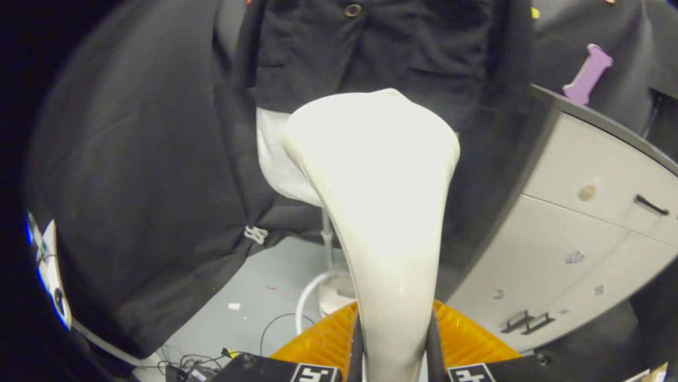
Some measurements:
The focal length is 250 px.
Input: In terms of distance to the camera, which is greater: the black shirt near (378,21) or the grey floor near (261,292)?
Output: The grey floor lies farther out.
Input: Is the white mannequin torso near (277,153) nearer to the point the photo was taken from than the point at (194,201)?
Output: yep
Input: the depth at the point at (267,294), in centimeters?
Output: Roughly 119.2 cm.
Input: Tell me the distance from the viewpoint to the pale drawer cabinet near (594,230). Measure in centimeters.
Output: Around 24.7 cm.
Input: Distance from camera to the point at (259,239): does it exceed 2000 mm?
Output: nope
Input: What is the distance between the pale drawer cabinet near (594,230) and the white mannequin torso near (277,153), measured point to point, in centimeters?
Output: That's roughly 58.7 cm.
